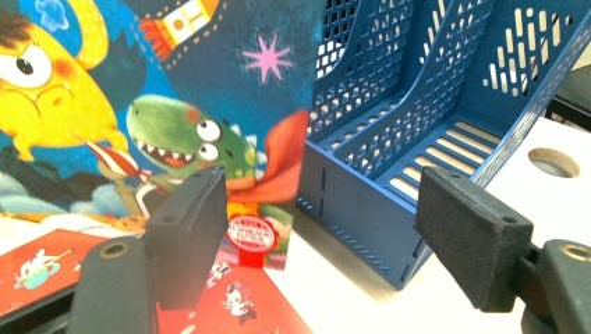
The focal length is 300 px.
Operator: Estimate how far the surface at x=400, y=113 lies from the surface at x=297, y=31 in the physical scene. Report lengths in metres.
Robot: Roughly 0.167 m in a straight line.
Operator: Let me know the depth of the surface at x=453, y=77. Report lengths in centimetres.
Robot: 32.2 cm or so.
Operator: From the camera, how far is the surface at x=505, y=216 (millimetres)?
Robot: That's 68 mm.
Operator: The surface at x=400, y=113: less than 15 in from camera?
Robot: yep
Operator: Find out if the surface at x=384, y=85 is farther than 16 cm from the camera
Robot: yep
